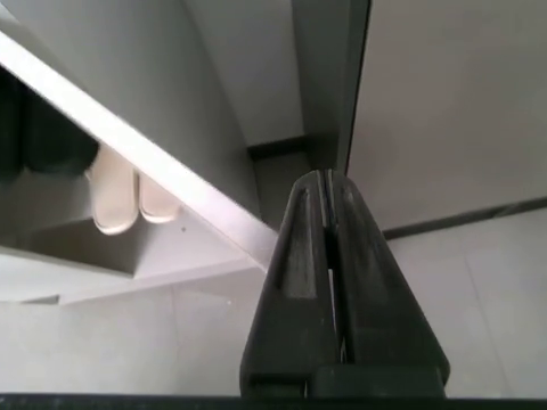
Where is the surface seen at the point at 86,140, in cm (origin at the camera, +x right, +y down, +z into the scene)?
(-19.7, -6.8, 40.0)

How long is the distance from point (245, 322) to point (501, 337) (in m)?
0.663

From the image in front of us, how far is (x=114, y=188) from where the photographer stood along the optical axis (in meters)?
0.634

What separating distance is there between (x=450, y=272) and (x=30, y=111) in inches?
37.76

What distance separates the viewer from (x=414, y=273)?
972 mm

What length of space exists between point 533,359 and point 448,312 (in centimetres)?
24.0

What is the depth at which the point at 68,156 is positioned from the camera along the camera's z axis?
0.394m

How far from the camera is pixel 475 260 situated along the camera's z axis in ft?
3.169

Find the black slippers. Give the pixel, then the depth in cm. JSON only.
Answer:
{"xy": [3, 130], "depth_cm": 40.1}

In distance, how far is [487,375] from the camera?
91.2 centimetres

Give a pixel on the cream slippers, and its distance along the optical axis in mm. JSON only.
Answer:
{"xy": [130, 195], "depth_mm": 635}

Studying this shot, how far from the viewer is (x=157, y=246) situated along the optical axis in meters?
0.910

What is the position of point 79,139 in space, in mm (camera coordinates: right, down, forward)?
(-201, -68, 396)

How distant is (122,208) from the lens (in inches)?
24.87

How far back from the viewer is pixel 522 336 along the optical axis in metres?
0.902
